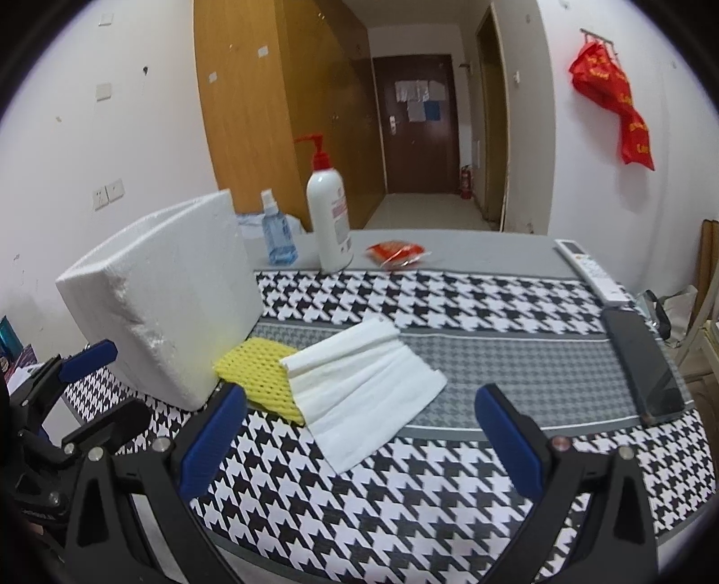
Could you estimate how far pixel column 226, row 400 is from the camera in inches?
3.7
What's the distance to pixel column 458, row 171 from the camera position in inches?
128.7
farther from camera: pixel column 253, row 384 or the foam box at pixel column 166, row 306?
pixel column 253, row 384
